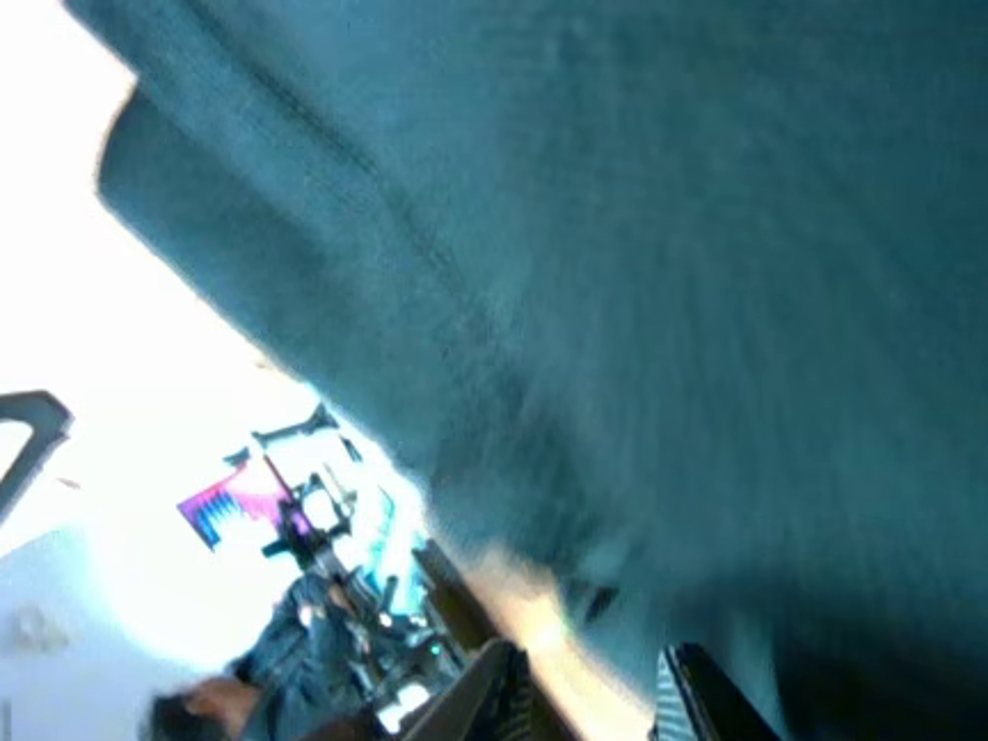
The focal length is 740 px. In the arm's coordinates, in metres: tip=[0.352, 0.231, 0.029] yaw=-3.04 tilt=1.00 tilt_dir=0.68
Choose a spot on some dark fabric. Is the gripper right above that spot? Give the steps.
Dark fabric: at (803, 298)
Where the gripper would land: (719, 582)
Offset right in the image ≈ -0.009 m (as if seen from straight overhead; perspective puts the point's pixel right of the landing spot)
Offset up in the image ≈ 0.041 m
Image right, in the arm's axes = (cos(yaw), sin(yaw)) = (cos(-3.04), sin(-3.04)) = (-0.995, -0.101)
Image up, in the arm's axes = (-sin(yaw), cos(yaw)) = (0.101, -0.995)
Move = offset right × image right + offset up × image up = -0.009 × (-0.995, -0.101) + 0.041 × (0.101, -0.995) = (0.013, -0.040) m
Goal = tip + move = (0.352, 0.231) + (0.013, -0.040) = (0.365, 0.191) m
Length of the move = √(0.013² + (-0.040)²) = 0.042 m
Lined up (within 0.02 m)? 0.042 ≥ 0.02, so no
